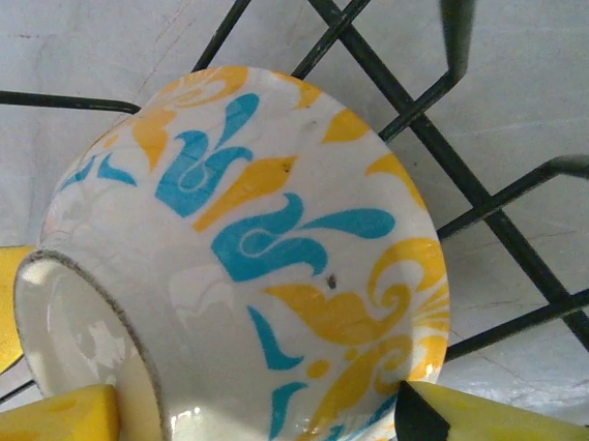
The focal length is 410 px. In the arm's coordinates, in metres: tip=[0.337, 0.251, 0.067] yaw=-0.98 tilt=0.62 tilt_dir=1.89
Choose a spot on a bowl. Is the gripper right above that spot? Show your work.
Bowl: pixel (258, 269)
Spot straight below the gripper: (259, 403)
Gap right in the picture ≈ 0.005 m
Gap up in the picture ≈ 0.036 m
Picture right, in the arm's axes = (cos(yaw), sin(yaw)) = (cos(-0.98), sin(-0.98)) = (0.557, -0.830)
Picture up, in the arm's axes = (-sin(yaw), cos(yaw)) = (0.830, 0.557)
Move = gap right × picture right + gap up × picture up = 0.005 × (0.557, -0.830) + 0.036 × (0.830, 0.557) = (0.033, 0.016) m
Goal = tip + move = (0.337, 0.251) + (0.033, 0.016) = (0.370, 0.267) m
Length of the move = √(0.033² + 0.016²) = 0.037 m
Lined up (within 0.02 m)? 0.037 ≥ 0.02, so no
